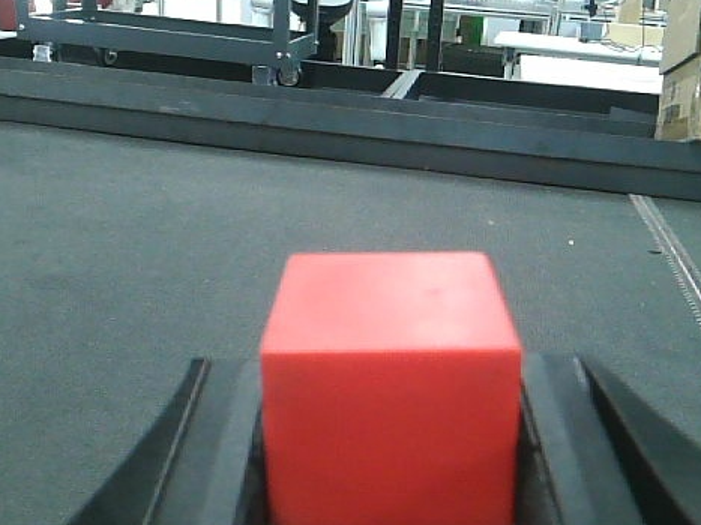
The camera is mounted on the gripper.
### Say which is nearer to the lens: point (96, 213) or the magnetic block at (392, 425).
The magnetic block at (392, 425) is nearer.

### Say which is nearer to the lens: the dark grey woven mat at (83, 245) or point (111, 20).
The dark grey woven mat at (83, 245) is nearer.

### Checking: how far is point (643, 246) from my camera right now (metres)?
I'd say 0.786 m.

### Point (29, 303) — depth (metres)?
About 0.613 m.

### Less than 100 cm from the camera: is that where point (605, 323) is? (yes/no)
yes

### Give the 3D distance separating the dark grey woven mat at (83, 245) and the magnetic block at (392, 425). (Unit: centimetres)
approx 67.8 cm

